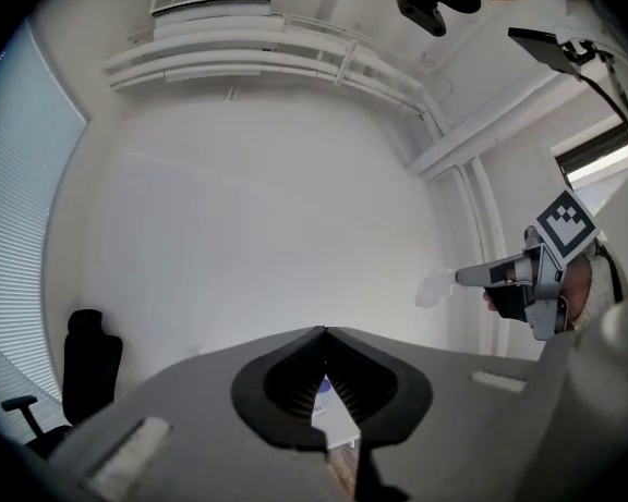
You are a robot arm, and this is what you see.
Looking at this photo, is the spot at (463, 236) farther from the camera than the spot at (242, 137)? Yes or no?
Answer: Yes
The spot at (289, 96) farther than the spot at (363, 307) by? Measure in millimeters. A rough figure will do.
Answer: 158 millimetres
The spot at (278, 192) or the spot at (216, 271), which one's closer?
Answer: The spot at (216, 271)
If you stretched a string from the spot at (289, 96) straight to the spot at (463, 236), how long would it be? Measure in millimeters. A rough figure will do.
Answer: 1988 millimetres
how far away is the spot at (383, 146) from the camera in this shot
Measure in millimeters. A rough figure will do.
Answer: 1255 millimetres
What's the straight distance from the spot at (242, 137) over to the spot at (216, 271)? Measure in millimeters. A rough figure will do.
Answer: 880 millimetres
